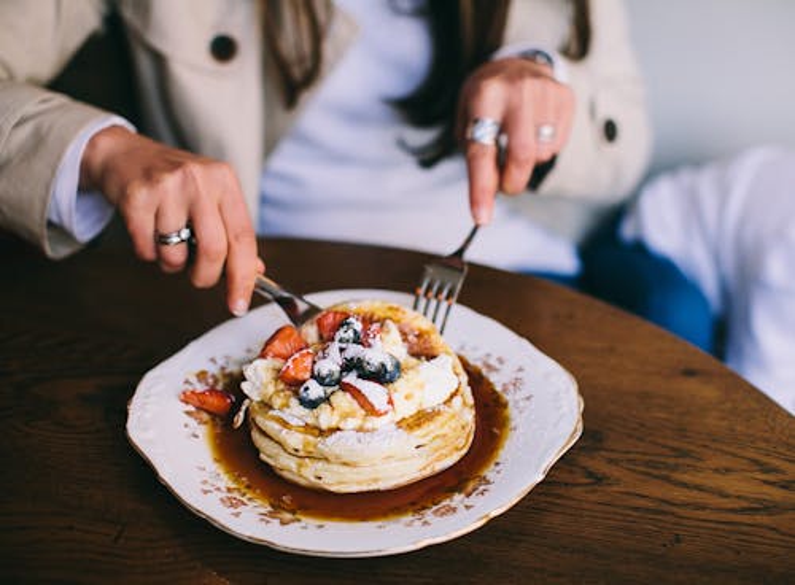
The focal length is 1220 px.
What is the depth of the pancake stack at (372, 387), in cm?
57.1
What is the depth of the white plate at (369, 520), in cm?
56.9
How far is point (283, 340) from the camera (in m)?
0.604
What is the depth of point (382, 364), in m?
0.573
